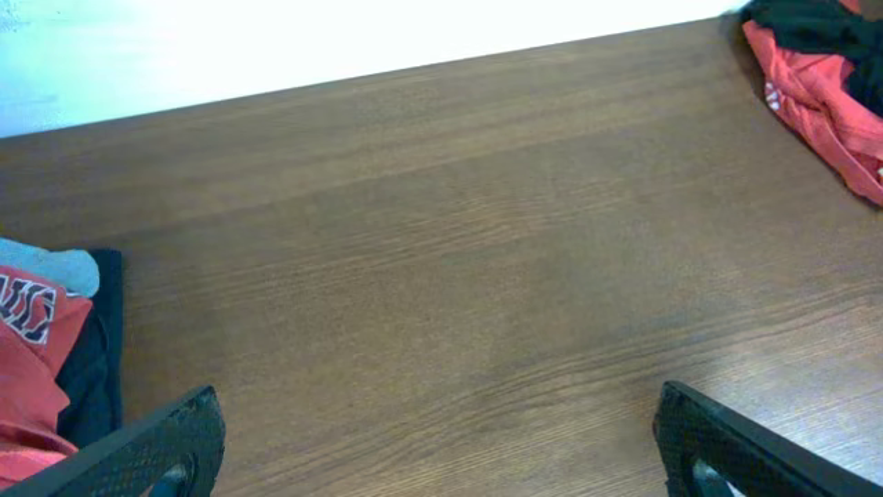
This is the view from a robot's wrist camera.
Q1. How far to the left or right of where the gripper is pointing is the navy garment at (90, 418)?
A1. Should be 26.7 centimetres left.

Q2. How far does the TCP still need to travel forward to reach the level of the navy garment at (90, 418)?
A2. 17.4 centimetres more.

